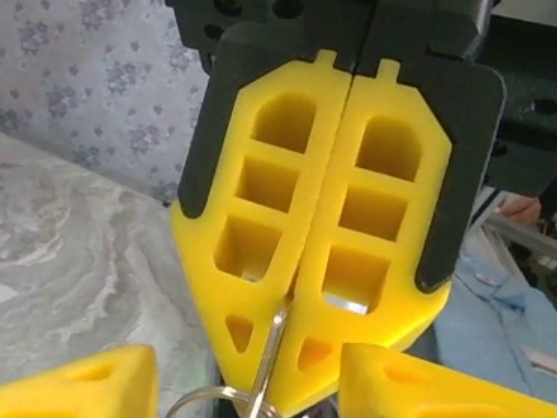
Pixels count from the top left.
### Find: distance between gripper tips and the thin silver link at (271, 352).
0.8 centimetres

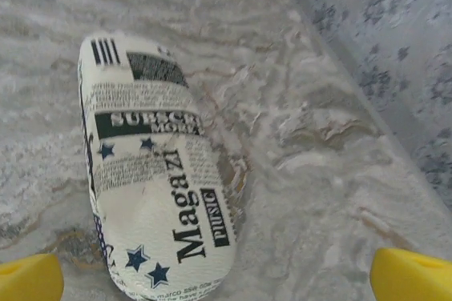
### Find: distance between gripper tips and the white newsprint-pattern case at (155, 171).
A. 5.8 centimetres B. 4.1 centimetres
A

